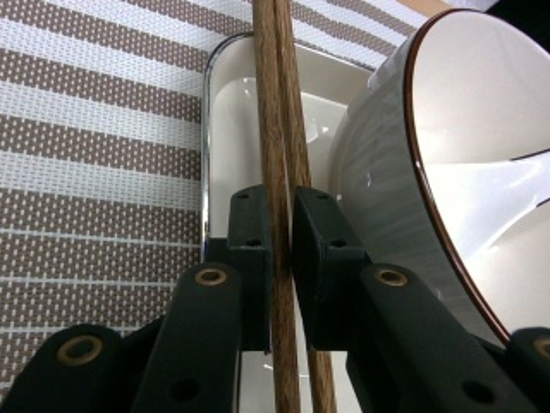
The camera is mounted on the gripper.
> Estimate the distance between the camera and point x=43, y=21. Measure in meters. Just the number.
0.114
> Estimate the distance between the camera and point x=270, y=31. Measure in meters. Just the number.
0.122
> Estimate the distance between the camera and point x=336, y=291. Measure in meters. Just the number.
0.078
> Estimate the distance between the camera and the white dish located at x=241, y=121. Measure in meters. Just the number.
0.140
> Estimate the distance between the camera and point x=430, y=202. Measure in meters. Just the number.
0.078
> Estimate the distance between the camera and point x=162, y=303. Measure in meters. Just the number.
0.108
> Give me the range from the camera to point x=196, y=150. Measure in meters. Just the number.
0.129
